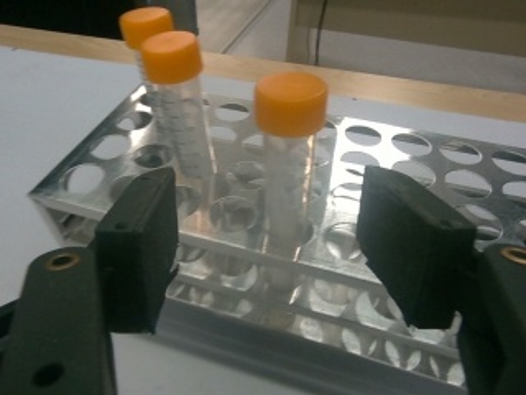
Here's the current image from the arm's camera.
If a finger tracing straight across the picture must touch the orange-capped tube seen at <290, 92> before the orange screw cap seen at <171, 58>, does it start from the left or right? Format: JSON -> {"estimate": "right"}
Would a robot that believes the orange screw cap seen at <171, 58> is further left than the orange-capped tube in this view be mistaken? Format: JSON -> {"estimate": "no"}
